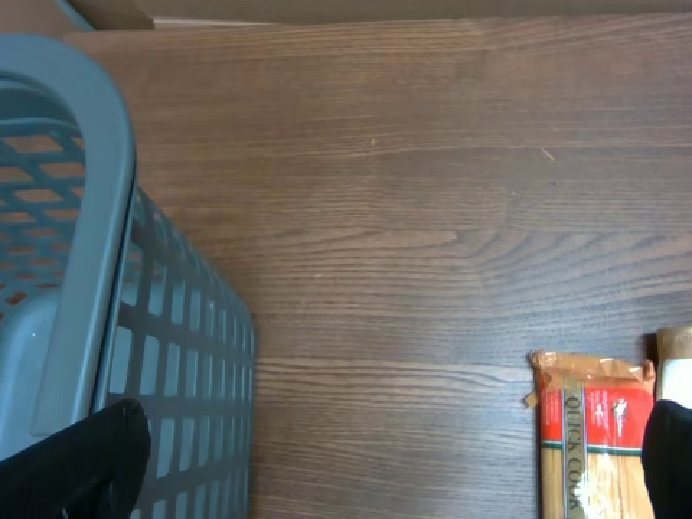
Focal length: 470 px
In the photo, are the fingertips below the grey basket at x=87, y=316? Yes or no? yes
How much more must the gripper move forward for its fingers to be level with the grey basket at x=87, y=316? ~5.5 centimetres
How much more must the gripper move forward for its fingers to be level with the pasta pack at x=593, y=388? ~20.9 centimetres
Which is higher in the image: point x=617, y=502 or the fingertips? the fingertips
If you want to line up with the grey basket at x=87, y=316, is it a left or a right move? left
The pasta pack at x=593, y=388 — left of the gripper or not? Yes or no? no
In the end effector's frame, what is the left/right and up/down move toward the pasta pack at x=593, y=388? 15.7 centimetres right, 17.4 centimetres down
